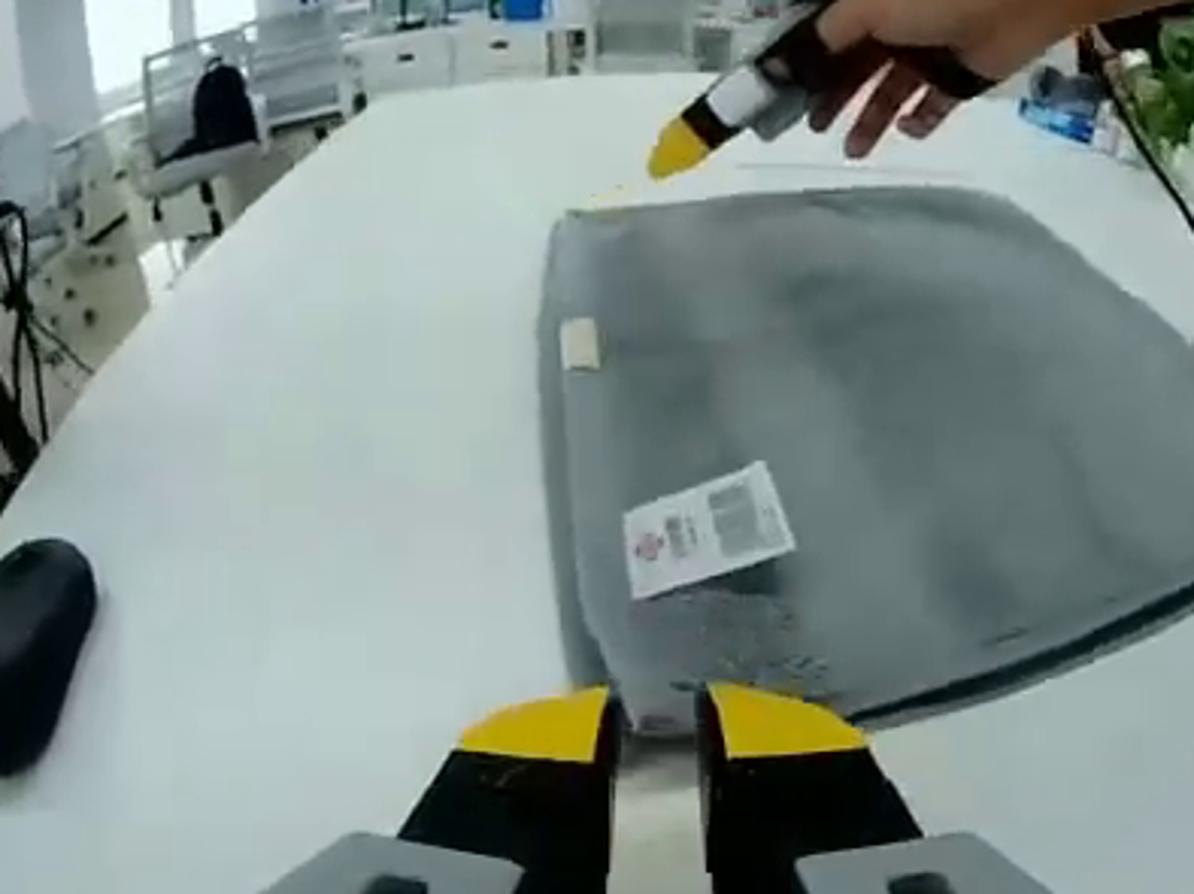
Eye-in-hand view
How far is the white label from where the picture was taken? Answer in a sentence.
The range from the camera to the white label is 199 mm.
How much length does the white label have? Answer in a sentence.
Taking its longest dimension, the white label measures about 51 mm.
Any idea how far the grey towel located at (x=950, y=419) is from the white table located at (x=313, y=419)? Answer in a sentence.
The white table lies at a distance from the grey towel of about 268 mm.
